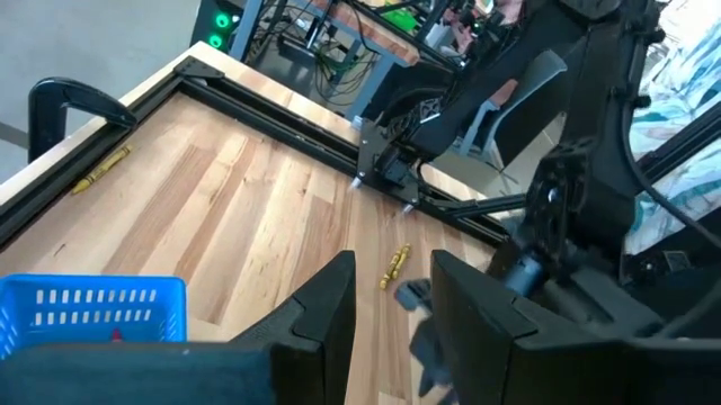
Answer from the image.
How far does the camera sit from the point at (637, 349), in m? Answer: Approximately 0.037 m.
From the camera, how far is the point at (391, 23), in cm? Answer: Roughly 158.1 cm.
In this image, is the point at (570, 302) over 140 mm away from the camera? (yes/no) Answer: yes
